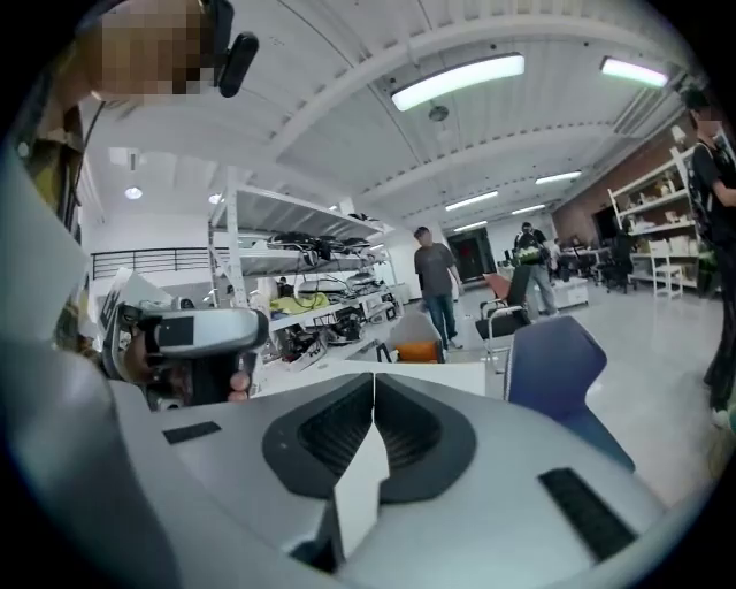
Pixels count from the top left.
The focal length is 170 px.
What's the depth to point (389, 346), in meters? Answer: 1.421 meters
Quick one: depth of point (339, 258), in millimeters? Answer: 1476 millimeters
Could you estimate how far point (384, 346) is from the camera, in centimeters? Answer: 139.4 centimeters
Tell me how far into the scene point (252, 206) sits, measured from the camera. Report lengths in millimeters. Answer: 1024 millimeters
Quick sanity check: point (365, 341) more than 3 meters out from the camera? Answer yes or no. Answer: no
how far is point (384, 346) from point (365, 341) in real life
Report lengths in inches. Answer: 10.4 inches
